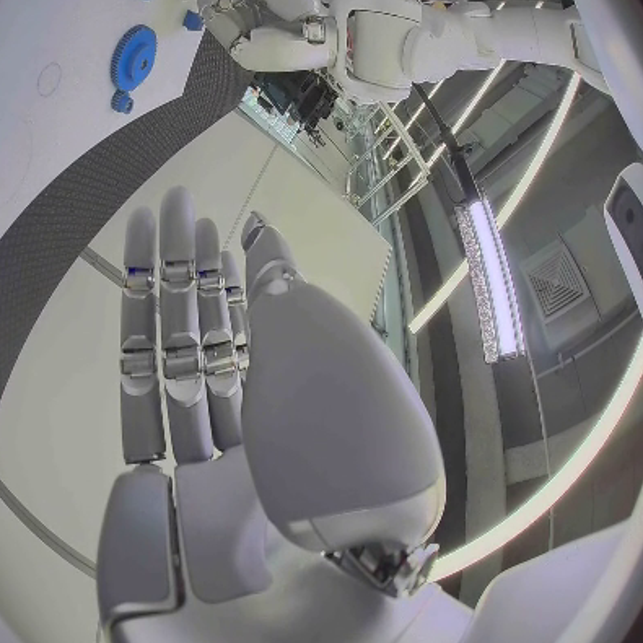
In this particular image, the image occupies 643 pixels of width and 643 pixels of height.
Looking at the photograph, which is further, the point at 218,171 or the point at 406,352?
the point at 406,352

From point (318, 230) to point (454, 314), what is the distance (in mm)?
1863

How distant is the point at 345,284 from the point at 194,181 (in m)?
0.936

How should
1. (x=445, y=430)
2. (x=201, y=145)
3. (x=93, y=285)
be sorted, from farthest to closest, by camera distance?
(x=445, y=430) → (x=201, y=145) → (x=93, y=285)

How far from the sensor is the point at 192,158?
0.859 metres

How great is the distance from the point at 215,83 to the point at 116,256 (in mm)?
842

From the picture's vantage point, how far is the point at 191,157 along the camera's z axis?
2.803ft

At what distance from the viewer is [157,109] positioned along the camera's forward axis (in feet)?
0.593

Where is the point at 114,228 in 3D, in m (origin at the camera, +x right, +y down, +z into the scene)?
(-0.951, -0.344, 0.686)

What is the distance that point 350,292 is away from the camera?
1.287 m

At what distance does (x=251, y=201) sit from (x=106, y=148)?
0.940 meters

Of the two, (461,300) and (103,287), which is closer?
(103,287)

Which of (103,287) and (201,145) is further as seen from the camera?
(201,145)

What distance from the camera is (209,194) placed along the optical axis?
913 millimetres

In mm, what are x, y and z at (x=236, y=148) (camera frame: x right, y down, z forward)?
(-420, -723, 943)

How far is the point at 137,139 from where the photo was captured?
178 mm

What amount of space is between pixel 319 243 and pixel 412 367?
1.613 meters

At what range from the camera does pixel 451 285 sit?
4.954 ft

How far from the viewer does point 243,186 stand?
3.207 feet

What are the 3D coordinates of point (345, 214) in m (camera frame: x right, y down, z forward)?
(0.150, -0.492, 1.212)

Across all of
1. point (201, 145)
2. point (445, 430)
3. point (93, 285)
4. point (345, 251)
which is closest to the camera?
point (93, 285)

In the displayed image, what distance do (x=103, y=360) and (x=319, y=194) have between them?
4.241 ft

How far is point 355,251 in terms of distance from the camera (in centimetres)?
126.5
